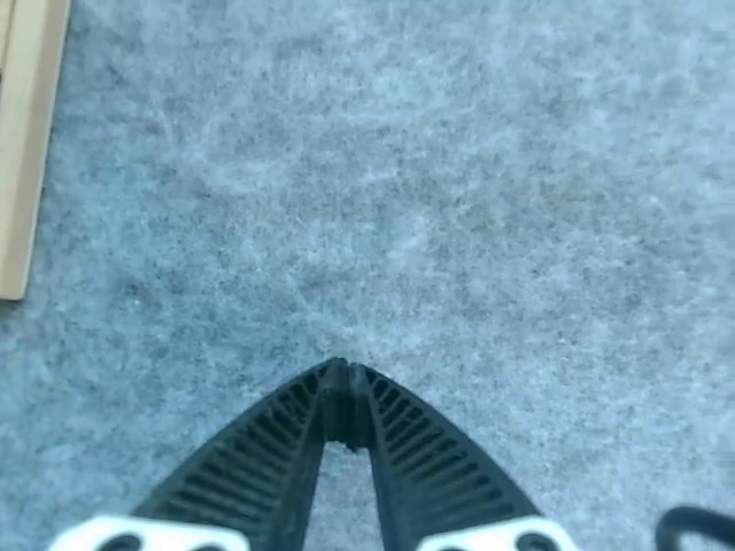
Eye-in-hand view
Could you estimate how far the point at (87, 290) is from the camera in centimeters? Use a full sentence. The point at (87, 290) sits 13.8 centimeters from the camera.
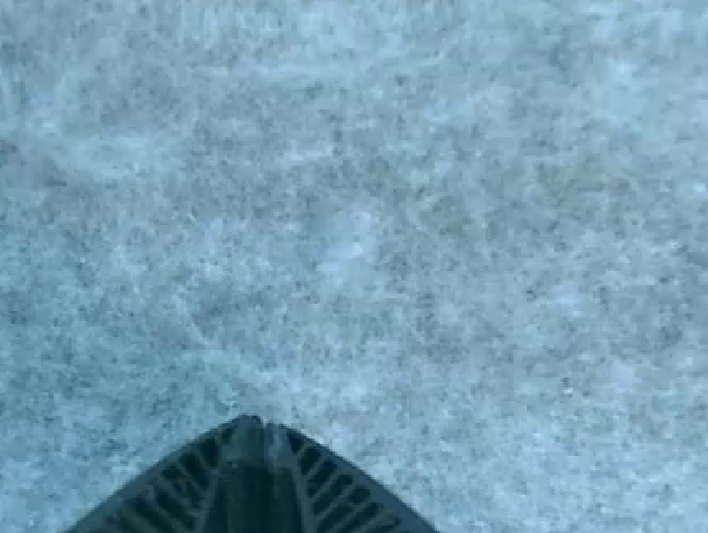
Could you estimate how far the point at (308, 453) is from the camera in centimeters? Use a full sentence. The point at (308, 453) sits 11.3 centimeters from the camera.
